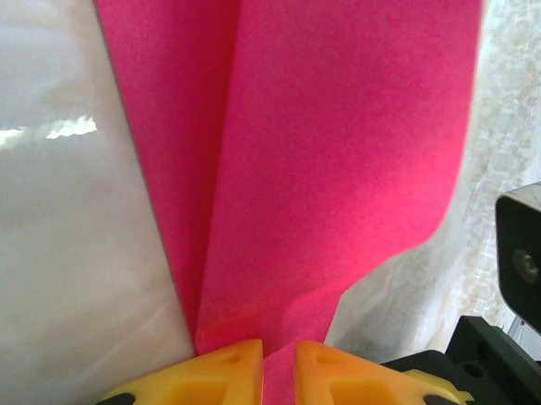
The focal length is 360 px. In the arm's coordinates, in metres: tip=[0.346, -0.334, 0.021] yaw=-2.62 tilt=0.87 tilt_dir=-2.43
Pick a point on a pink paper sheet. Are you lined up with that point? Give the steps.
Pink paper sheet: at (298, 125)
Going straight down, the gripper lands at: (273, 354)
Gap right in the image ≈ 0.006 m
Gap up in the image ≈ 0.058 m
Image right, in the arm's axes = (cos(yaw), sin(yaw)) = (cos(-2.62), sin(-2.62)) = (-0.867, -0.498)
Image up, in the arm's axes = (-sin(yaw), cos(yaw)) = (0.498, -0.867)
Move = gap right * image right + gap up * image up = 0.006 * (-0.867, -0.498) + 0.058 * (0.498, -0.867) = (0.024, -0.053) m
Goal = tip + move = (0.346, -0.334) + (0.024, -0.053) = (0.370, -0.387) m
Distance to move = sqrt(0.024^2 + (-0.053)^2) = 0.058 m
Lined up (within 0.02 m)? 0.058 >= 0.02, so no
